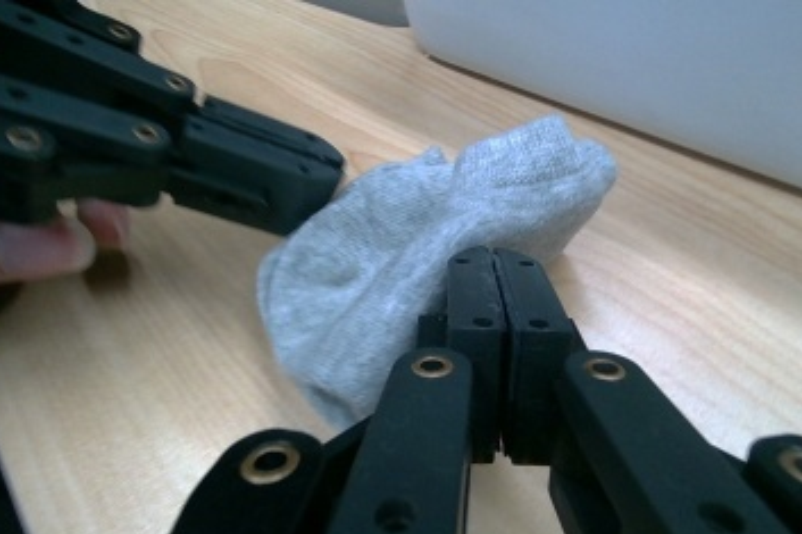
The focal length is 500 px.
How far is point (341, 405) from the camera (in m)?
0.102
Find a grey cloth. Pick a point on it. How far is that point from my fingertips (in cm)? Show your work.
Where the fingertips would meet: at (488, 301), depth ≈ 11.2 cm
Grey cloth: at (351, 278), depth ≈ 11.0 cm
Forward = object depth − fingertip depth = 11.0 − 11.2 = -0.2 cm
Right of the fingertips ≈ -3.1 cm
Down from the fingertips ≈ -0.5 cm
Straight-line distance = √(forward² + right² + down²) = √((-0.2)² + (-3.1)² + (-0.5)²) = 3.1 cm
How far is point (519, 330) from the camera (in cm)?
7.3
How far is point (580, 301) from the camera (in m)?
0.141
